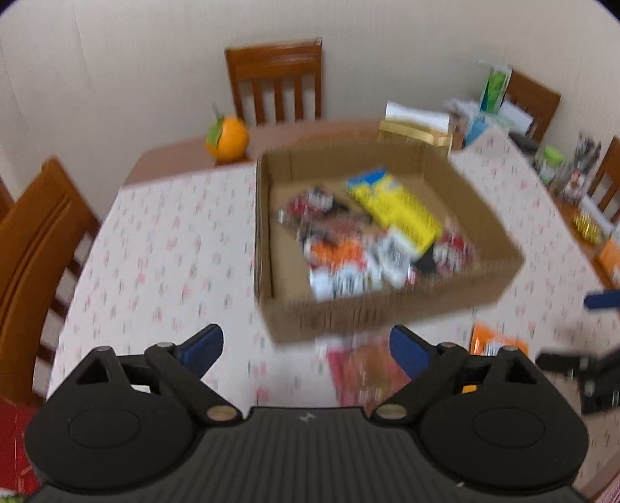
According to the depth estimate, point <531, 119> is 932 millimeters from the camera.
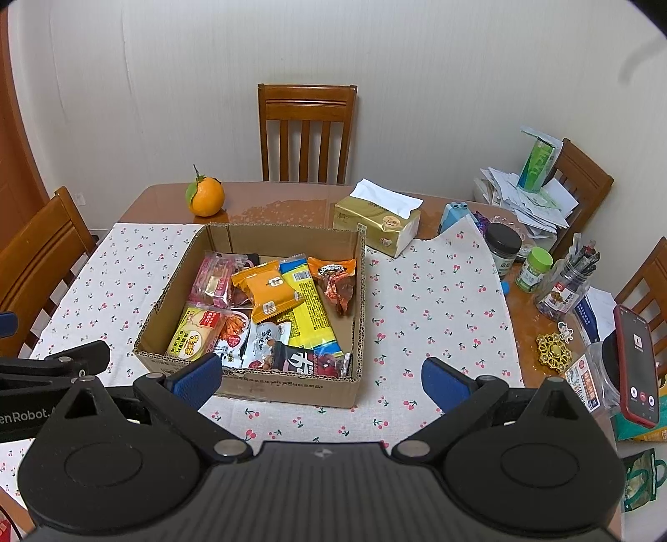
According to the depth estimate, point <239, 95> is 1100 millimeters from the camera.
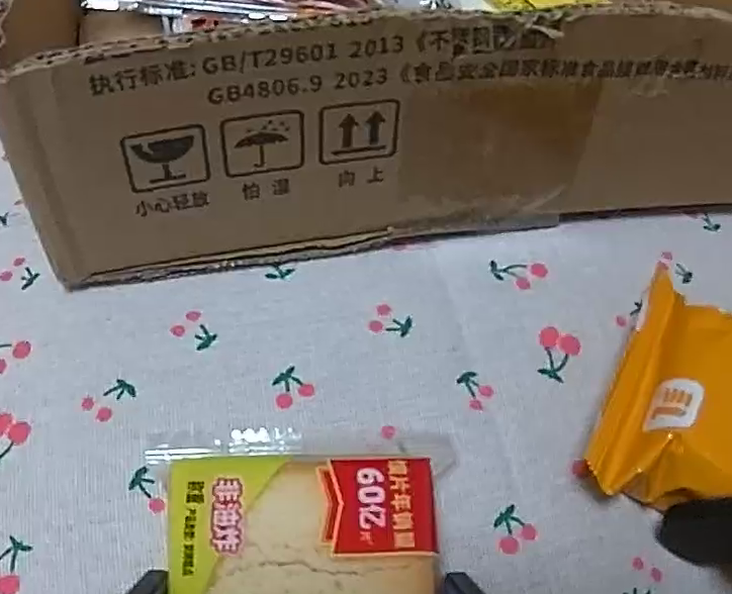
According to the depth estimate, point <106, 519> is 166 millimeters from the camera.
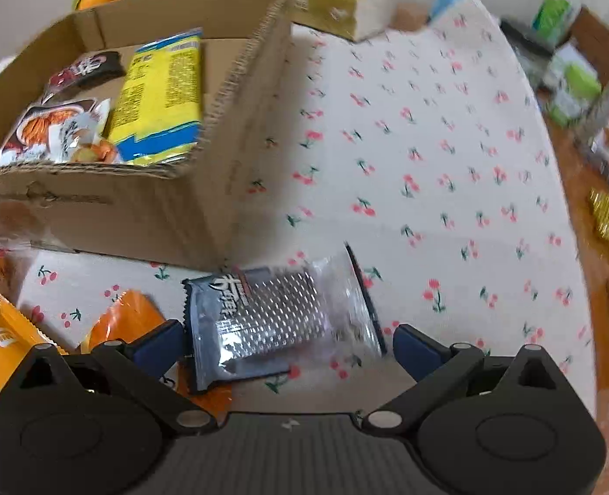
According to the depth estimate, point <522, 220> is 199 millimeters from the camera.
